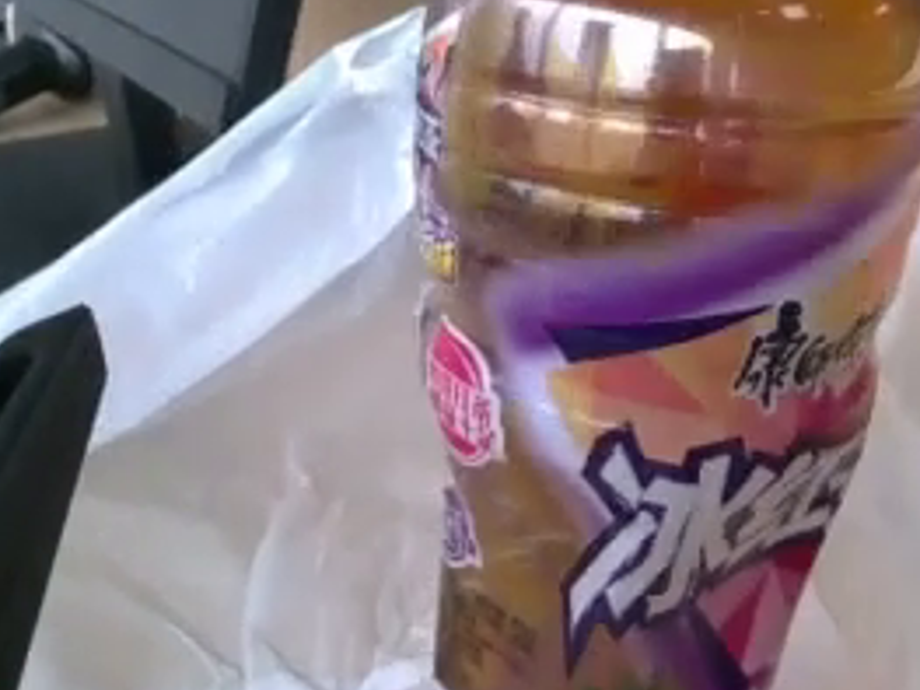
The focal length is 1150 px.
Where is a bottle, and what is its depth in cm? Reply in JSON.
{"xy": [680, 50], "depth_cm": 11.8}
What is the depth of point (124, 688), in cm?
27.1
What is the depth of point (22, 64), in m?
0.71
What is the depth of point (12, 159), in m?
0.60
